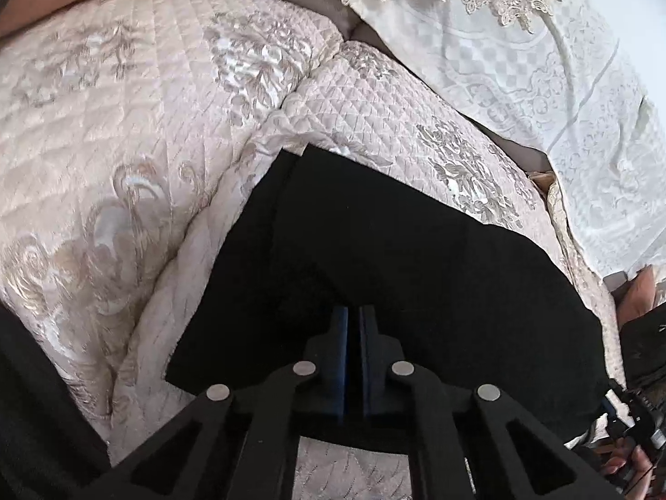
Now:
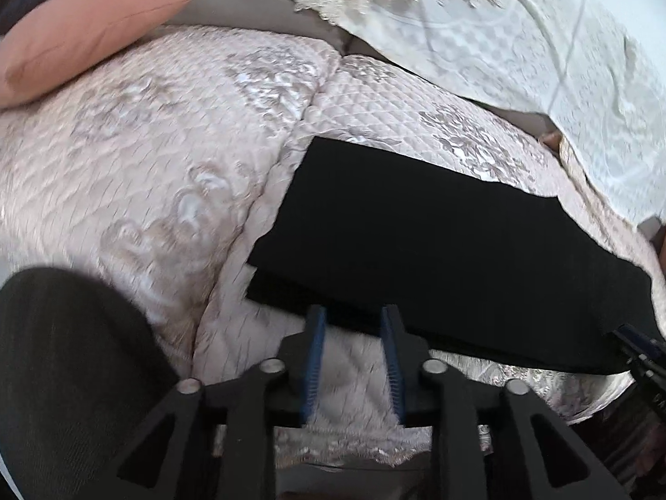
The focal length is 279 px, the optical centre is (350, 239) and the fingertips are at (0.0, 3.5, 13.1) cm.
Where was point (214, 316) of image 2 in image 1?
[131, 380]
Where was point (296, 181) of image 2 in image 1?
[253, 200]
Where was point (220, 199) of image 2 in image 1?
[150, 214]
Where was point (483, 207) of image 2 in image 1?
[471, 250]
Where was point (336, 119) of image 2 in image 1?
[321, 117]
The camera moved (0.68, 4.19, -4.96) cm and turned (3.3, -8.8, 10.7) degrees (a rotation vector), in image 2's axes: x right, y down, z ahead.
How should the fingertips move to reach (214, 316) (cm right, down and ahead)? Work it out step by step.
Match in image 1: (131, 380)
Lens distortion: too large to triangulate
Estimated depth ~ 14.3 cm
Right of the camera ~ -7.9 cm
Down from the camera ~ 4.4 cm
From the fingertips = (right, down, depth) - fingertips = (-7.9, 4.4, 14.3) - (0.0, 3.5, 13.1) = (-7.9, 0.9, 1.2) cm
Is that point where the fingertips would close? no
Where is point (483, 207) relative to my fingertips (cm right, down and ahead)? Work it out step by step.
Match in image 1: (471, 250)
Lens distortion: small
With the camera's turn undone = (471, 250) rotated by (-3.3, 8.8, -10.7) degrees = (528, 239)
Disparity in x = 528 - 483 = 45 px
Pixels from centre = 528 - 350 = 178 px
Depth = (focal length * move right - pixels from centre * move ahead) / disparity = (279 * 0.68 - 178 * (-4.96)) / 45 = (189.72 - (-882.88)) / 45 = 1072.6 / 45 = 23.8 cm
Right of the camera ~ 12.4 cm
Down from the camera ~ -3.0 cm
From the fingertips = (right, down, depth) - fingertips = (12.4, -3.0, 23.8) - (0.0, 3.5, 13.1) = (12.4, -6.5, 10.7) cm
Is that point where the fingertips would close? no
